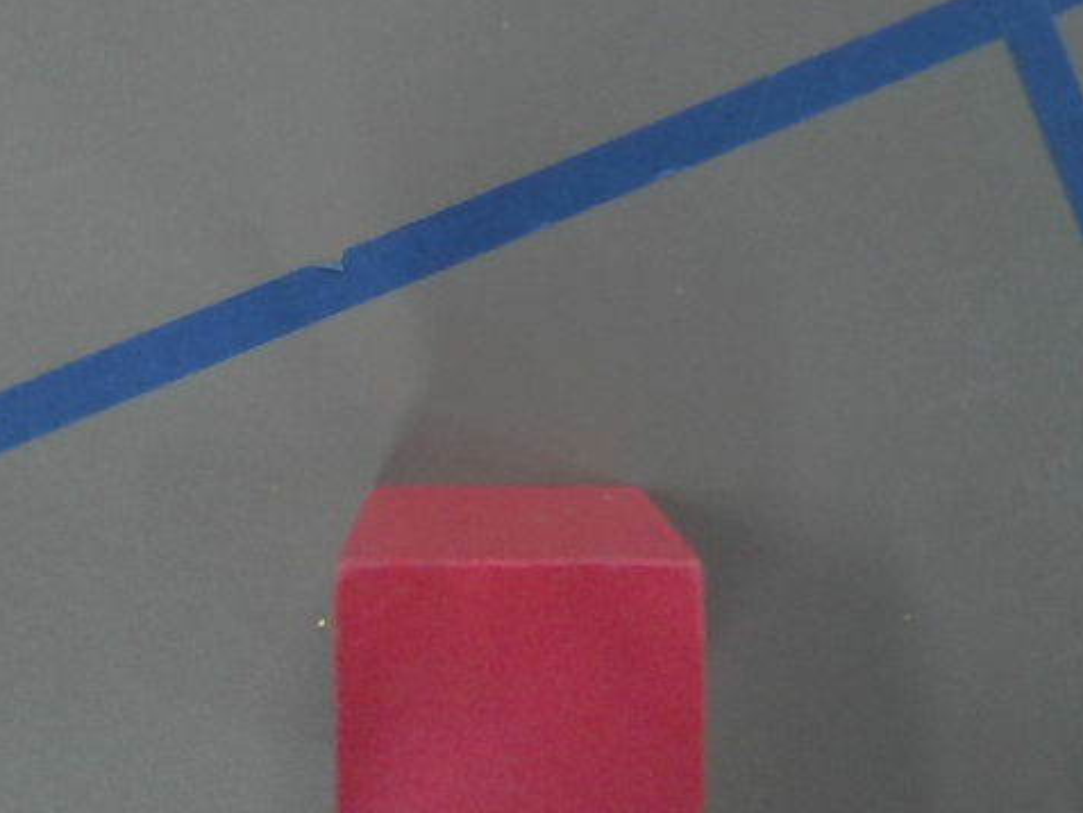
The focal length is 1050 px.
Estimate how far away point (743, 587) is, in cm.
19.1
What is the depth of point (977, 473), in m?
0.193
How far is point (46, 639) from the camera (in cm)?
18.7
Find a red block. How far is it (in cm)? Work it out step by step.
Pixel: (521, 625)
Edges: (337, 649), (702, 649)
Apparent size = 702 - 337 = 365 px
Physical size: about 4.8 cm
Distance = focal length * physical size / apparent size = 1050 * 4.8 / 365 = 13.8 cm
